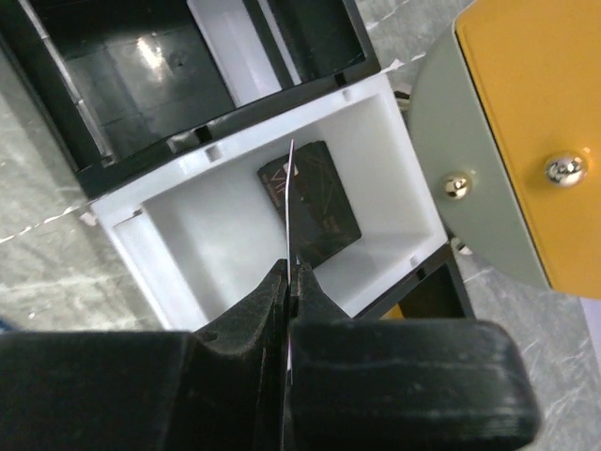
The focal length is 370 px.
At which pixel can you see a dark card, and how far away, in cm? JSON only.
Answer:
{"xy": [318, 201], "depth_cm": 28.7}

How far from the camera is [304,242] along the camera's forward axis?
0.282m

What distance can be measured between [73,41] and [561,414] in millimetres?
634

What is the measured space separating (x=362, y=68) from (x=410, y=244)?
0.117 m

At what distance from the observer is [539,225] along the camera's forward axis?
26.5cm

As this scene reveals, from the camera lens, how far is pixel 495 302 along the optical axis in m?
0.405

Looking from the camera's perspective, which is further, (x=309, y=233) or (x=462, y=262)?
(x=462, y=262)

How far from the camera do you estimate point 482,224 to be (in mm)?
301

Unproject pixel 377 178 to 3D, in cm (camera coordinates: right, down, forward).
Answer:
(4.9, -3.1, 25.9)

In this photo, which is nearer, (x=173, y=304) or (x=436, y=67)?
(x=173, y=304)

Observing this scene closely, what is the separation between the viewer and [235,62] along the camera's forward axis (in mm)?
257

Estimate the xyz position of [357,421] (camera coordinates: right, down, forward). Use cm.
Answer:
(0.4, 1.5, 2.8)

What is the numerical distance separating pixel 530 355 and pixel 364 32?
0.418m

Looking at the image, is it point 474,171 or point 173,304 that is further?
point 474,171

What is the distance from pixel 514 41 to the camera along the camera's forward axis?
0.215 m

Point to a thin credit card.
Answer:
[289,188]

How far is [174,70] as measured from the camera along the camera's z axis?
0.239 meters

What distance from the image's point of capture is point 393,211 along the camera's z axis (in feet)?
0.855

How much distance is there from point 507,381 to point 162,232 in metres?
0.232
